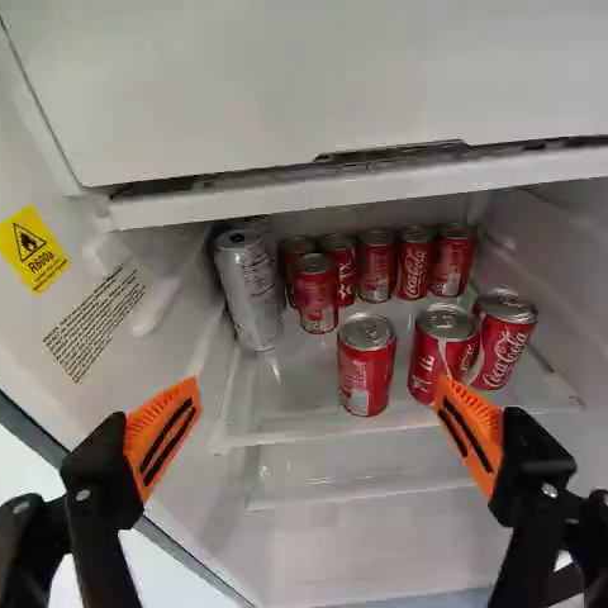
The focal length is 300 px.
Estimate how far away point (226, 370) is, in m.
0.384
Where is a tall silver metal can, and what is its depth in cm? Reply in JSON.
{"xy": [253, 293], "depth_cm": 36.2}
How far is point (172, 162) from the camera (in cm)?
15.5
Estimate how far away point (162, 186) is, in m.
0.185
